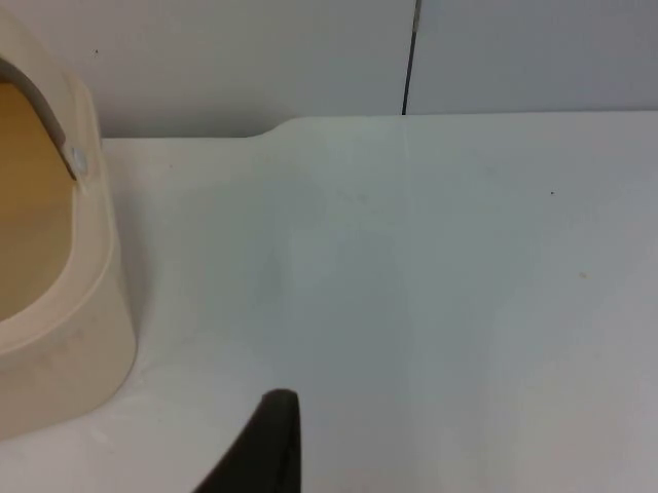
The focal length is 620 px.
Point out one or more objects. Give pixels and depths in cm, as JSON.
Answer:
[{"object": "rounded step", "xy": [272, 127], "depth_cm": 66.0}]

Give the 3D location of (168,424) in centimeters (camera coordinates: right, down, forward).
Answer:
(-11.4, 11.5, 45.0)

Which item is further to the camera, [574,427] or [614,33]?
[614,33]

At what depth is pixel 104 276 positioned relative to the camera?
14.37 inches

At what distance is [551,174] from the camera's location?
600 millimetres

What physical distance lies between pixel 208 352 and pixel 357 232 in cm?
16.9

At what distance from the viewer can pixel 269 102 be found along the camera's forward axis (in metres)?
0.632

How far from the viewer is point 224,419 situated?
0.453 metres

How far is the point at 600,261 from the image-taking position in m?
0.538

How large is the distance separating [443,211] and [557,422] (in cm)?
21.0

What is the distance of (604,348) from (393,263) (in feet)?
0.581

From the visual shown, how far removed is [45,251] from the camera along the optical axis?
0.363m

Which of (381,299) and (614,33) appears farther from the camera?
(614,33)

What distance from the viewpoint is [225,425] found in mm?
450

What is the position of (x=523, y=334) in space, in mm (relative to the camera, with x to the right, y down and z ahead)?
(154, 55, 496)

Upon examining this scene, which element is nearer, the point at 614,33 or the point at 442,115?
the point at 614,33

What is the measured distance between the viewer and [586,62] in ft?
1.987

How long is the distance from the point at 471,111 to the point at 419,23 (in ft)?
0.399
